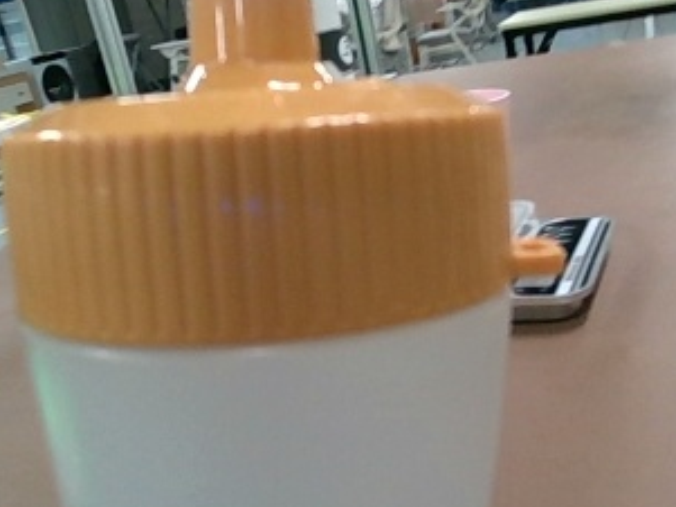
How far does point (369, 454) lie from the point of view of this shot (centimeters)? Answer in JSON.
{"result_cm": 7.9}
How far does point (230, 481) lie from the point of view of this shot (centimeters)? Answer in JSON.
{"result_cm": 7.8}
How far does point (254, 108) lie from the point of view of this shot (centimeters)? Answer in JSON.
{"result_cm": 7.6}
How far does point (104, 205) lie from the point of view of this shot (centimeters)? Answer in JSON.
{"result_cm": 7.6}
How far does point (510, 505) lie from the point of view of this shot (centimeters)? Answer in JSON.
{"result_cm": 33.7}
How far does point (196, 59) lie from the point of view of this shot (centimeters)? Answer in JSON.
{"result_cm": 9.3}
